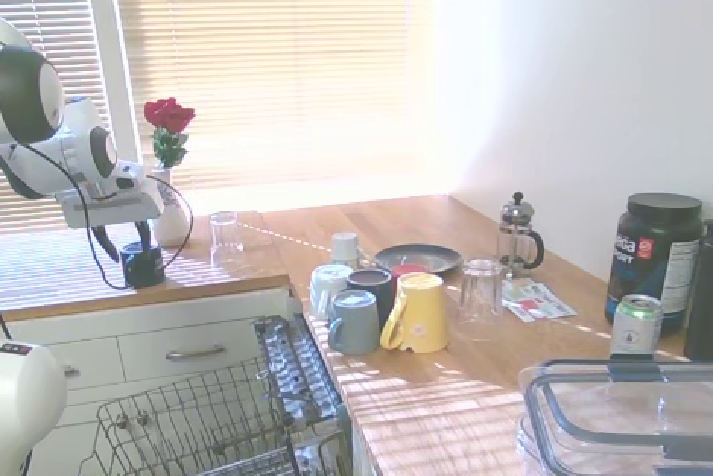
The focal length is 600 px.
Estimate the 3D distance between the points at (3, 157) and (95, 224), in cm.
30.7
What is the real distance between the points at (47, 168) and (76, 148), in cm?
5.8
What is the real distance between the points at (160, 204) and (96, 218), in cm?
13.2
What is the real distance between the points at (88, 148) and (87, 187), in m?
0.143
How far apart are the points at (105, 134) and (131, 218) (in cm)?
20.2
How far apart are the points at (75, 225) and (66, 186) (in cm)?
19.7
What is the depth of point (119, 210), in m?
1.179
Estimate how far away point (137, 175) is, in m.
1.133
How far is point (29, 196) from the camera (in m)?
1.016
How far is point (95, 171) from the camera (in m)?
1.013
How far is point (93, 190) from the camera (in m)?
1.125
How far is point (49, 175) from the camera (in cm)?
99.7
